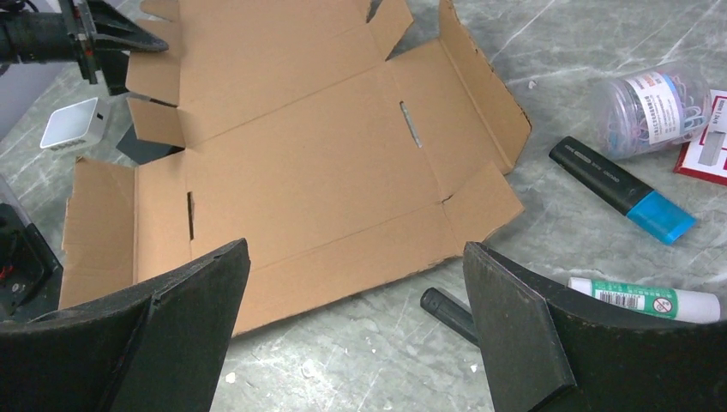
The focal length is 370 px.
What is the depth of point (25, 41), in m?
0.42
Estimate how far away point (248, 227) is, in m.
0.39
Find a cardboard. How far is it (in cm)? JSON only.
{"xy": [357, 189], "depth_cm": 36.5}
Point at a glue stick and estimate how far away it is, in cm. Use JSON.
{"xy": [672, 304], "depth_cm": 23.3}
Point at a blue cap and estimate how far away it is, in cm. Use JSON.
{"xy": [657, 215], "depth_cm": 25.5}
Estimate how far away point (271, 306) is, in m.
0.34
